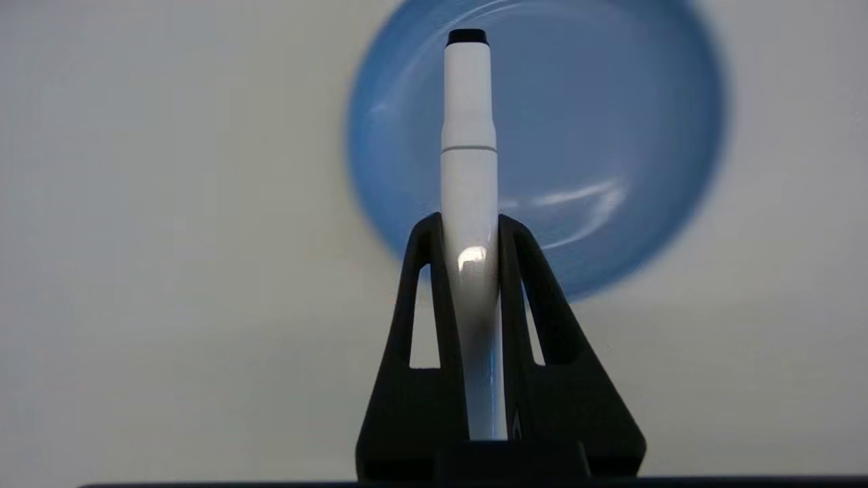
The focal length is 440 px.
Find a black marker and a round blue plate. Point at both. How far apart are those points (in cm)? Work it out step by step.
Black marker: pixel (468, 177), depth ≈ 11.1 cm
Round blue plate: pixel (631, 136), depth ≈ 23.6 cm
Offset across the image ≈ 10.6 cm
Depth offset = 23.6 − 11.1 = 12.5 cm
Straight-line distance = √(offset across the image² + depth offset²) = √(10.6² + 12.5²) = 16.4 cm
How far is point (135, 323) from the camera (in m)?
0.315
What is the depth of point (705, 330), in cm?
22.1
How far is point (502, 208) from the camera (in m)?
0.252
